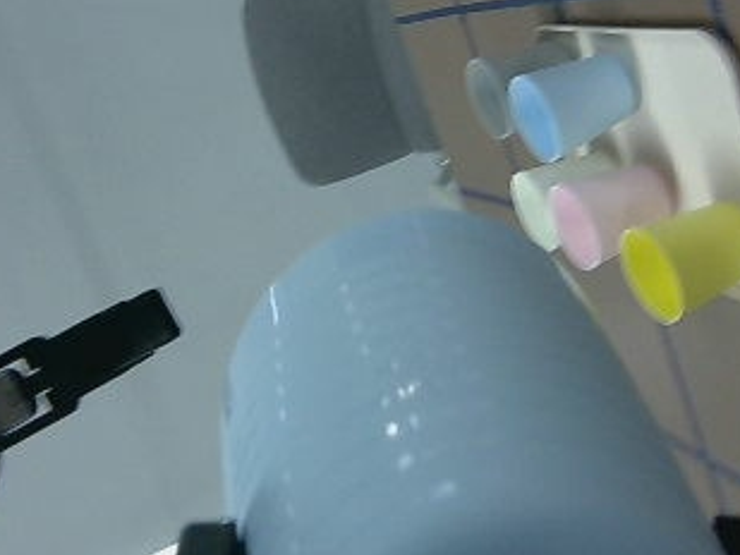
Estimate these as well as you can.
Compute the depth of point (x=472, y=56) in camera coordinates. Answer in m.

The depth is 1.205 m.

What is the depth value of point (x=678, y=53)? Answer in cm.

Its depth is about 81.0 cm.

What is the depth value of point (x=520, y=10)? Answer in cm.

Estimated at 104.5 cm.

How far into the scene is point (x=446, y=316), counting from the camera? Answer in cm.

15.6 cm from the camera.

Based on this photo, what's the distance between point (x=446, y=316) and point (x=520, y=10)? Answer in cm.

It comes to 93.6 cm.

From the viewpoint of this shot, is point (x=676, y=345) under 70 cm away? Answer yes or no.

No

